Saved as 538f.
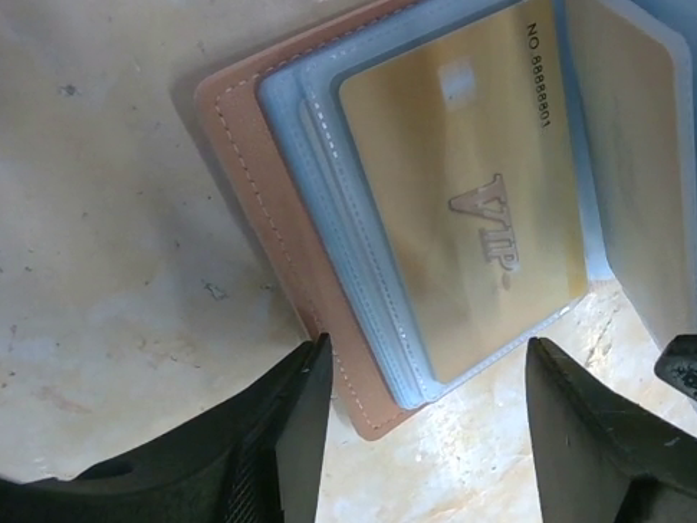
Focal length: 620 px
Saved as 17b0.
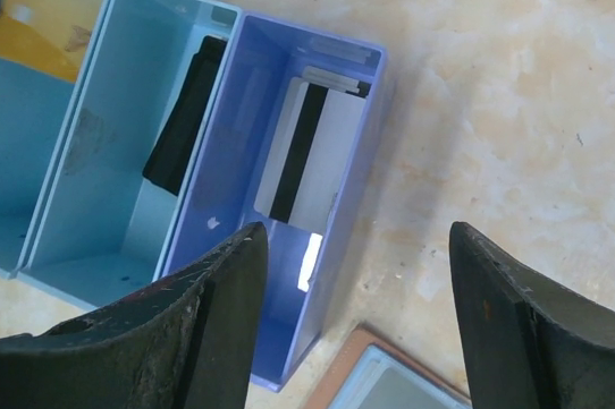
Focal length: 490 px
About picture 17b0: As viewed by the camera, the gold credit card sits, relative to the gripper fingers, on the left.
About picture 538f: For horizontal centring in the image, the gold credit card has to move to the left.
